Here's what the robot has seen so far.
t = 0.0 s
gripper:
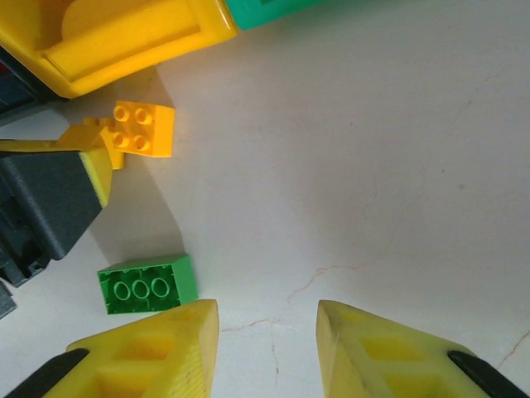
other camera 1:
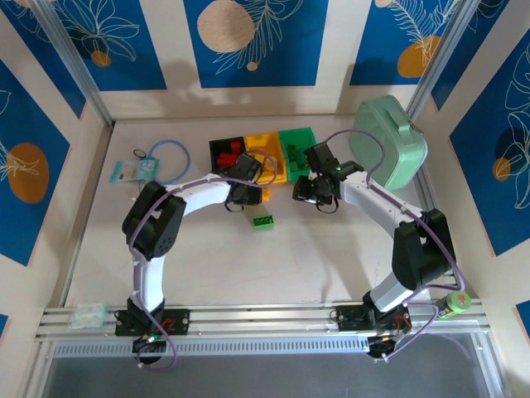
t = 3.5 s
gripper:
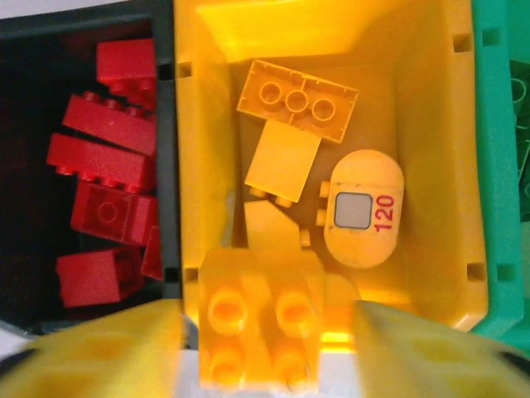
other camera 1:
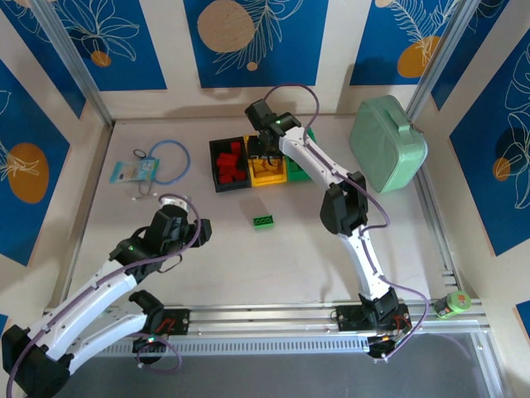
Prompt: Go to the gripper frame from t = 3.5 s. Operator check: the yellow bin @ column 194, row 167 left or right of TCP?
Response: Pretty sure it's left.

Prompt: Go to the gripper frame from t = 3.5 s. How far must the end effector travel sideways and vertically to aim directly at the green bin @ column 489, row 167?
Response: Move 8.4 cm to the right and 2.8 cm up to align with the green bin @ column 489, row 167.

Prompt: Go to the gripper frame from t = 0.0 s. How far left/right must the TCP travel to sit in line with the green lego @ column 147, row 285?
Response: For the green lego @ column 147, row 285: 7.8 cm to the left.

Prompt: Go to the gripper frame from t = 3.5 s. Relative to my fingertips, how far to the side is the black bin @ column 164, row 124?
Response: Estimate: 4.5 cm to the left.

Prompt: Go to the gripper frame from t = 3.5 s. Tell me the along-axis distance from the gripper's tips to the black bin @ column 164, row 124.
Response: I'd say 7.3 cm.

